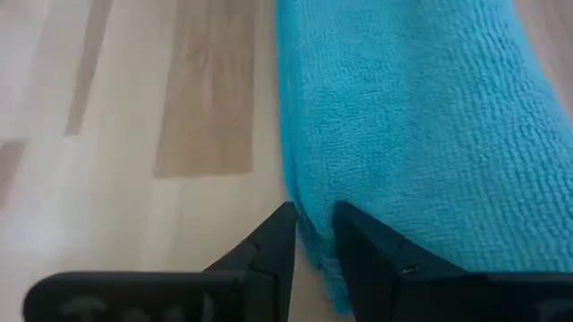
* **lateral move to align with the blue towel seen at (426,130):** Right: 4.4cm.
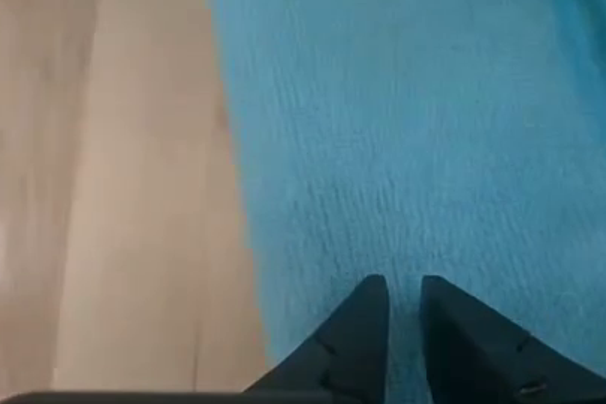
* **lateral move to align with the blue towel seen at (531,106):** Right: 4.1cm.
